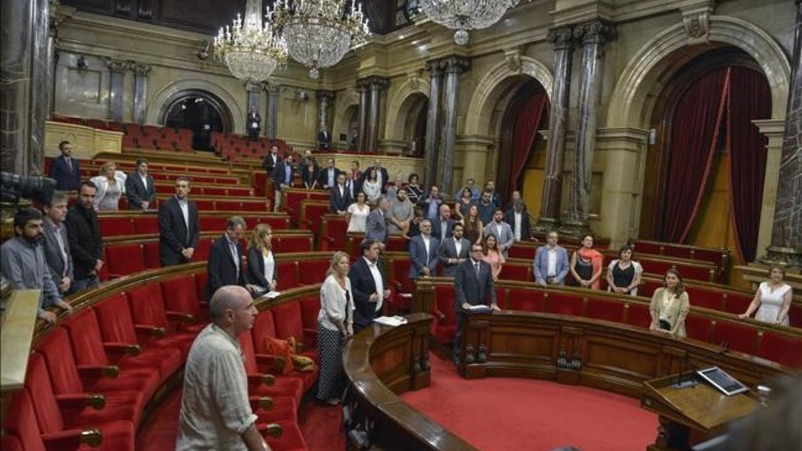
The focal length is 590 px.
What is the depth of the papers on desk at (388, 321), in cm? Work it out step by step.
Edge pixels: (373, 321), (407, 321)
Actual span ≈ 25.4 cm
Span in the image = 407 - 373 = 34 px
Distance = focal length * actual span / span in the image = 590 * 25.4 / 34 = 440.8 cm
